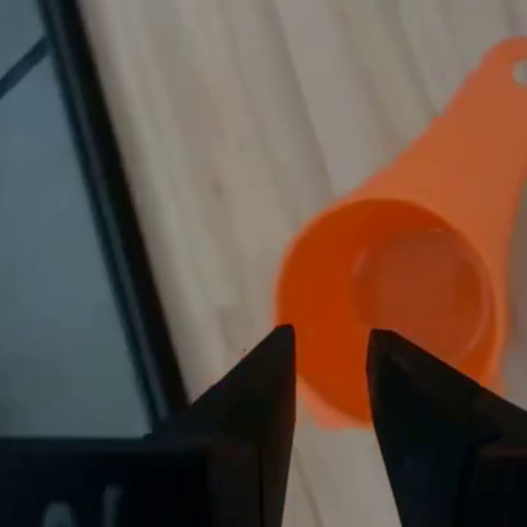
Relative to my fingertips, how far to the side is the orange cup located at (401, 316), in metres? Answer: Right 0.037 meters.
The orange cup located at (401, 316) — how far ahead of the fingertips along the approach axis, in metres? Answer: 0.097 meters.
